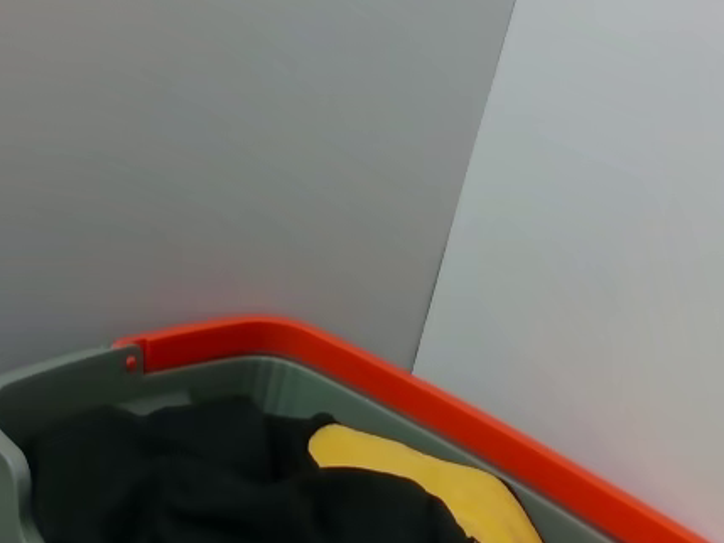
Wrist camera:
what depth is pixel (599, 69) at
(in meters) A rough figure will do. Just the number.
0.59
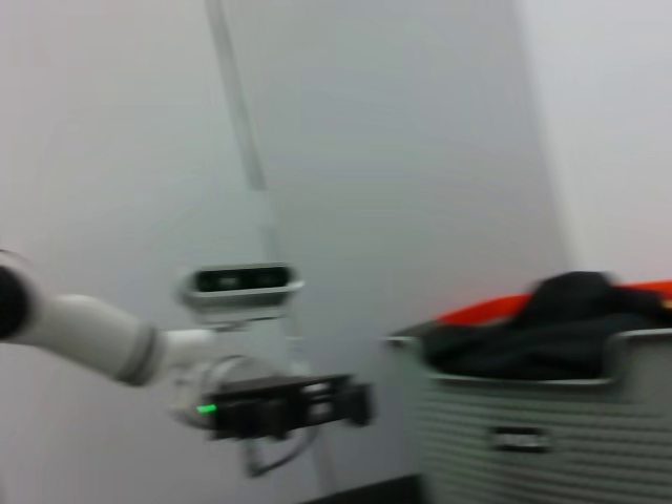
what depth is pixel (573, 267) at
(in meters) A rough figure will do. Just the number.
0.84
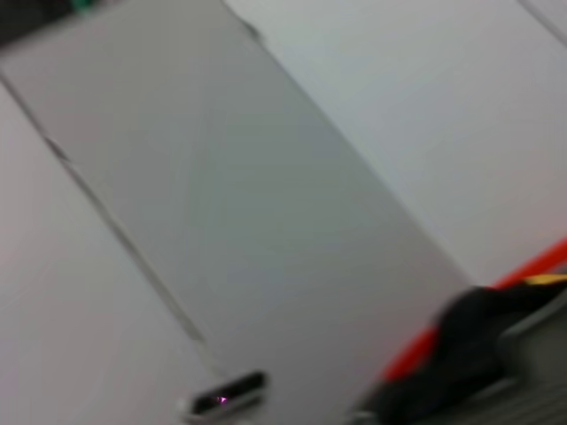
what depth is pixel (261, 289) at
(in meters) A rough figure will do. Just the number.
0.81
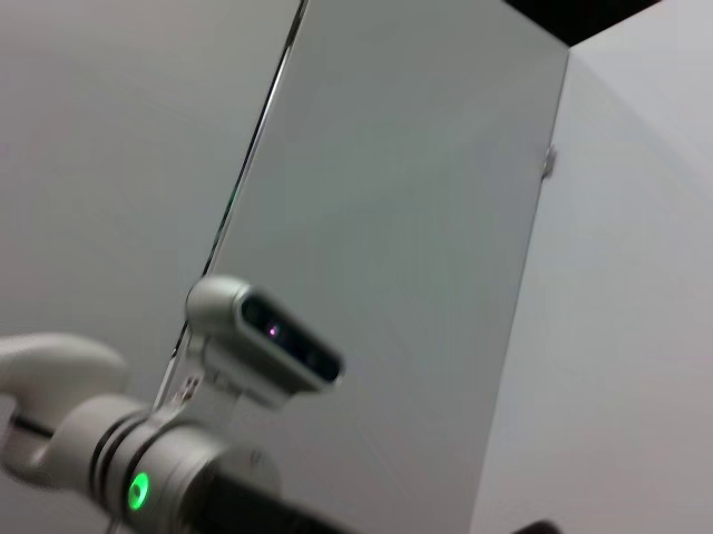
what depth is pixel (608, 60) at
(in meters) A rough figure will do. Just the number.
0.90
